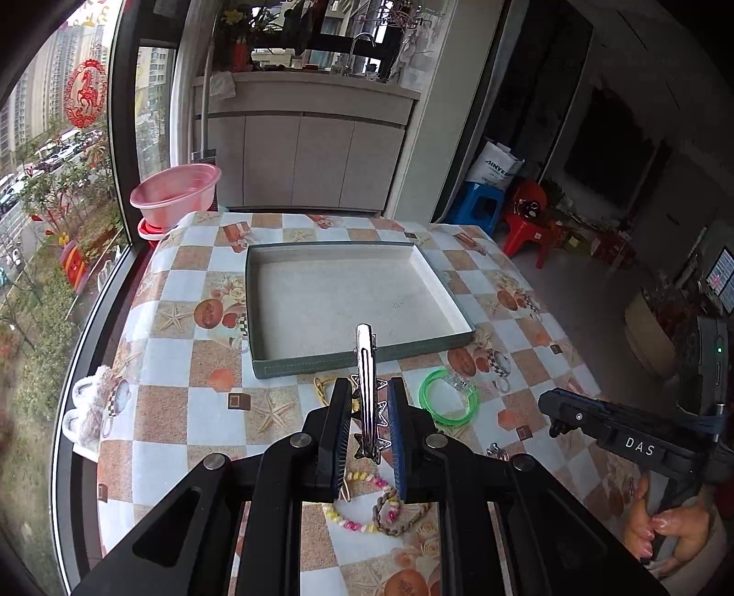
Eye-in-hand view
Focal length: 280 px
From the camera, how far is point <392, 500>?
~226mm

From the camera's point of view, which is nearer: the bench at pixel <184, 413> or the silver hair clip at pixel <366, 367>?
the silver hair clip

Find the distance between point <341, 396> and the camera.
~105mm

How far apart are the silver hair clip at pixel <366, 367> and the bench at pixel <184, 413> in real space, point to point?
~229mm

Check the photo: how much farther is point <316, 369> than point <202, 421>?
~72mm

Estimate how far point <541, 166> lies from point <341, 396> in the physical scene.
~2637mm

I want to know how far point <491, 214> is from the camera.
~1757mm

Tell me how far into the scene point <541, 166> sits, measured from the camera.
~1866mm

